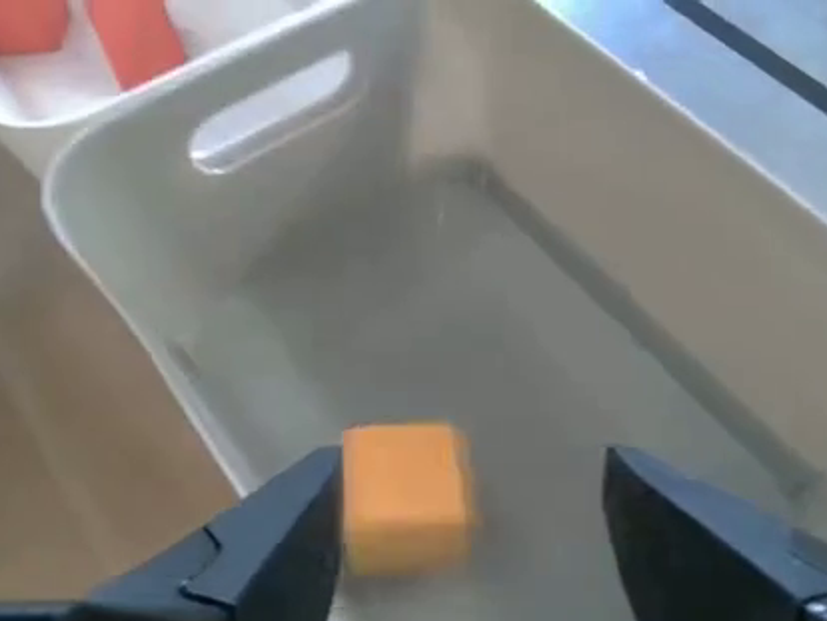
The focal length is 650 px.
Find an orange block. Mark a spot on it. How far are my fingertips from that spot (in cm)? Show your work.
Where the fingertips would meet: pixel (482, 472), depth ≈ 10.9 cm
Orange block: pixel (404, 460), depth ≈ 17.1 cm
Forward = object depth - fingertip depth = 17.1 - 10.9 = 6.2 cm
Right of the fingertips ≈ -1.4 cm
Down from the fingertips ≈ 0.7 cm
Distance = √(forward² + right² + down²) = √(6.2² + (-1.4)² + 0.7²) = 6.4 cm
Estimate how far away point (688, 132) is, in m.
0.158
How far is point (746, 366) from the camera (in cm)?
18.7
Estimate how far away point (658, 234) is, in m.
0.187
